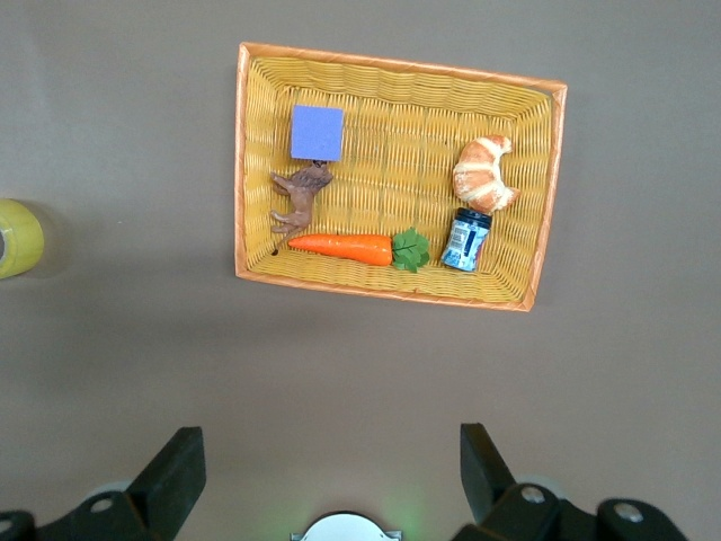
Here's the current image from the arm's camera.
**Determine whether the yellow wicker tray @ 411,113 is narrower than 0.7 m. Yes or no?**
yes

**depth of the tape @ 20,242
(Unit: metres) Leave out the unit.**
0.569

